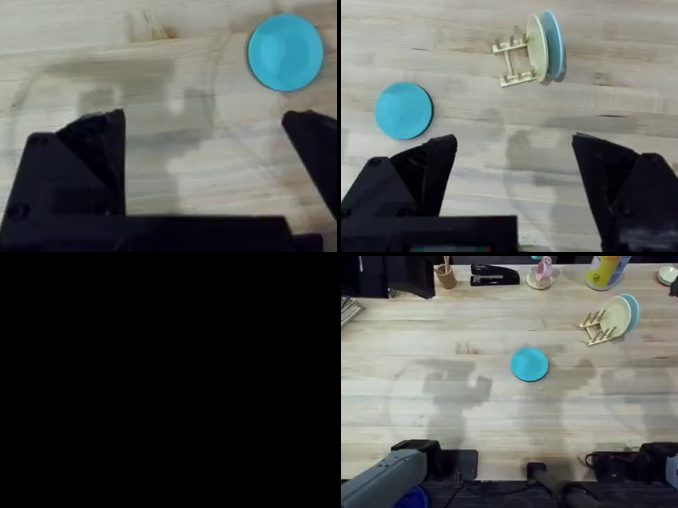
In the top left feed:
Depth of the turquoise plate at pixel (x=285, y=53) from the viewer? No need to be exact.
21 inches

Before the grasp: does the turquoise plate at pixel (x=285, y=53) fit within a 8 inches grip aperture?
Yes

